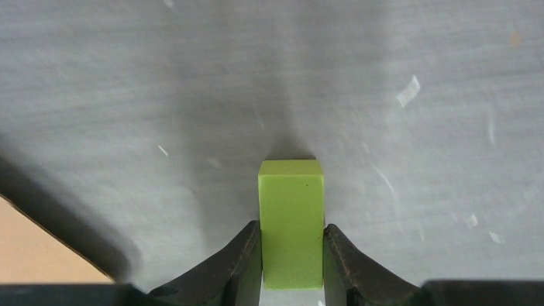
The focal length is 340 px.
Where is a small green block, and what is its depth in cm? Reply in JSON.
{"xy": [291, 180], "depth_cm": 12.6}
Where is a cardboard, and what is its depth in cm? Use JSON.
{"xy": [22, 256], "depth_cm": 14.6}
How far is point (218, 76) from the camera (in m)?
0.134
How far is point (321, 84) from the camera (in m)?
0.138
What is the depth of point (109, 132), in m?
0.138
